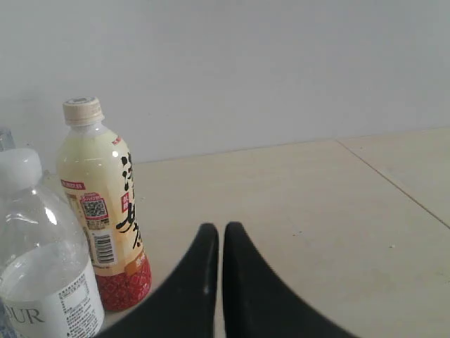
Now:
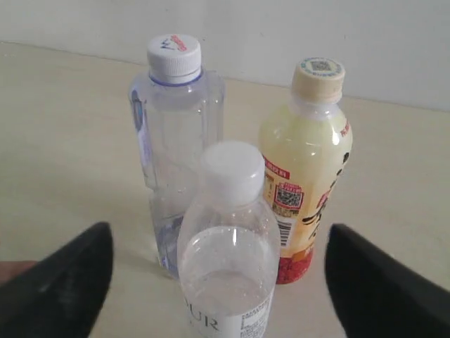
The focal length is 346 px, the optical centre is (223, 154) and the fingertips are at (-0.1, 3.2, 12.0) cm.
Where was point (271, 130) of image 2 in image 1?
[62, 158]
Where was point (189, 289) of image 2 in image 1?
[2, 286]
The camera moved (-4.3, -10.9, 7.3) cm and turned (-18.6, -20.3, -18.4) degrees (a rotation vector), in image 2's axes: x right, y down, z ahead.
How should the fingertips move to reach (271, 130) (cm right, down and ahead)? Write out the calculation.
Same point in image 1: (62, 158)
Lens distortion: small
Corrected for the turn = (62, 158) rotated by (18.6, 20.3, 18.4) degrees = (213, 16)
Parallax in y = 16 − 130 = -114 px
Pixels from centre = 16 − 154 = -138 px
Depth = (focal length × move down − pixels from centre × move ahead) / parallax = (346 × (-10.9) − (-138) × 7.3) / (-114) = (-3771.4 − (-1007.4)) / (-114) = -2764 / (-114) = 24.2 cm
Right of the camera = (x − centre x) × depth / focal length = (271 − 223) × 24.2 / 346 = 3.4 cm
Down from the camera = (y − centre y) × depth / focal length = (130 − 154) × 24.2 / 346 = -1.7 cm
Offset = (right, down, depth) − fingertips = (3.4, -1.7, 24.2) − (-0.1, 3.2, 12.0) = (3.5, -4.9, 12.2) cm
Between the fingers? no
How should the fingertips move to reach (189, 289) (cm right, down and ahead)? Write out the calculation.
Same point in image 1: (2, 286)
Lens distortion: small
Corrected for the turn = (2, 286) rotated by (18.6, 20.3, 18.4) degrees = (144, 114)
Parallax in y = 114 − 289 = -175 px
Pixels from centre = 114 − 154 = -40 px
Depth = (focal length × move down − pixels from centre × move ahead) / parallax = (346 × (-10.9) − (-40) × 7.3) / (-175) = (-3771.4 − (-292)) / (-175) = -3479.4 / (-175) = 19.9 cm
Right of the camera = (x − centre x) × depth / focal length = (189 − 223) × 19.9 / 346 = -2.0 cm
Down from the camera = (y − centre y) × depth / focal length = (289 − 154) × 19.9 / 346 = 7.8 cm
Offset = (right, down, depth) − fingertips = (-2.0, 7.8, 19.9) − (-0.1, 3.2, 12.0) = (-1.9, 4.6, 7.9) cm
Between the fingers? no
